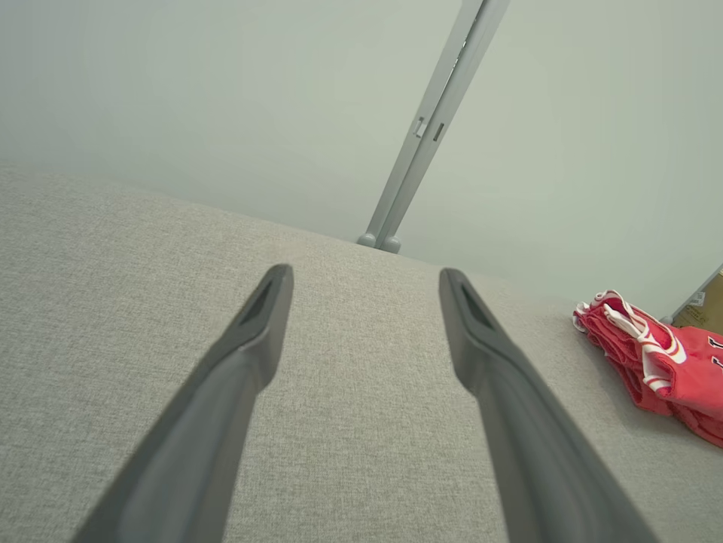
Question: Can you tell how far the garment near [686, 370] is from the camera? (in millimeters)
Answer: 327 mm

Question: Can you tell how far the spot at pixel [468, 515] is from the camera? (in millimeters)
Answer: 213 mm

Question: Can you tell how far the spot at pixel [331, 102] is from the camera? (in millimeters)
Answer: 593 mm

Question: Can you tell how far the spot at pixel [483, 319] is from the camera? (in millimeters)
Answer: 91 mm

Question: Can you tell how far the spot at pixel [141, 120] is from the camera? (in millimeters)
Answer: 557 mm

Question: Can you tell how far the spot at pixel [318, 334] is from the camera? (in millimeters)
Answer: 279 mm

Question: Which one's nearer, the spot at pixel [384, 129] or the spot at pixel [330, 258]?
Answer: the spot at pixel [330, 258]

